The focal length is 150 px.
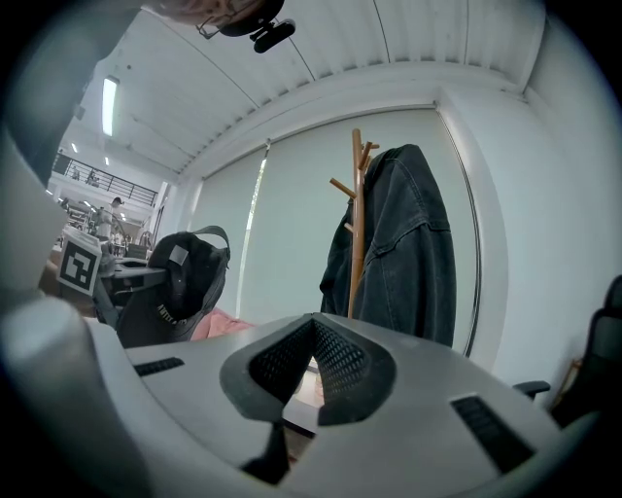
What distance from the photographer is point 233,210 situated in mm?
1517

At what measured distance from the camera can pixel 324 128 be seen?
1195 mm

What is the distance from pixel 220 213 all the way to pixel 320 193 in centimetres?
136.7

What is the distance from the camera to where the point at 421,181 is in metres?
0.19

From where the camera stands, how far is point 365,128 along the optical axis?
1.01 metres

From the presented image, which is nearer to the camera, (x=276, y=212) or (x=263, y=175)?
(x=276, y=212)

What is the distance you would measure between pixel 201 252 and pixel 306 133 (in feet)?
5.10

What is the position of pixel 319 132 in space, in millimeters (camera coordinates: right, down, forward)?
(59, -1079, 1209)

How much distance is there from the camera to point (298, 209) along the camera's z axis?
1.12m

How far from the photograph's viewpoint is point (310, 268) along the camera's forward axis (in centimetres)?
98.3

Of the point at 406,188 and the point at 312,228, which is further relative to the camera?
the point at 312,228

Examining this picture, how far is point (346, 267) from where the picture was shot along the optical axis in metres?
0.53

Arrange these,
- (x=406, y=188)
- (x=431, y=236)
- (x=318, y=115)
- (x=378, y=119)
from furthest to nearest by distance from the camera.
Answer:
(x=318, y=115)
(x=378, y=119)
(x=406, y=188)
(x=431, y=236)

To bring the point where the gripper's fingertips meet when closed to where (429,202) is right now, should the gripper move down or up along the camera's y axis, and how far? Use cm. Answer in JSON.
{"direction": "up", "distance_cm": 11.4}

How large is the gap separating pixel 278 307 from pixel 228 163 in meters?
2.16

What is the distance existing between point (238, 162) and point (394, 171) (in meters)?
2.16

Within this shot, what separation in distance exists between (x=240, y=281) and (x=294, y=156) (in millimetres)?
1287

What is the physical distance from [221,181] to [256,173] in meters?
0.84

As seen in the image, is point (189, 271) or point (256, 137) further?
point (256, 137)

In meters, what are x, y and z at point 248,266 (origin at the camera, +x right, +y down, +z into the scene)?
(-0.580, 0.188, 1.242)

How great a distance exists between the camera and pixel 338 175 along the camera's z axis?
1.03 metres

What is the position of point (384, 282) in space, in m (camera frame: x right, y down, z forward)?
(0.098, 0.052, 0.188)

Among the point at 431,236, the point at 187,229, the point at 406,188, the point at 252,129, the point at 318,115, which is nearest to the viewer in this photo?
the point at 431,236

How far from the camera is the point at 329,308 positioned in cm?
58.0

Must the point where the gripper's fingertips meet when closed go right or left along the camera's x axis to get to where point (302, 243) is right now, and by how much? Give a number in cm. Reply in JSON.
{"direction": "left", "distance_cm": 6.7}

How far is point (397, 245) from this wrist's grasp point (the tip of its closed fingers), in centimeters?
15.7

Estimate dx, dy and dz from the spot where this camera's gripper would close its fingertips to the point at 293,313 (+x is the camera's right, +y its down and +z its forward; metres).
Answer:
(-0.135, 0.431, 0.866)
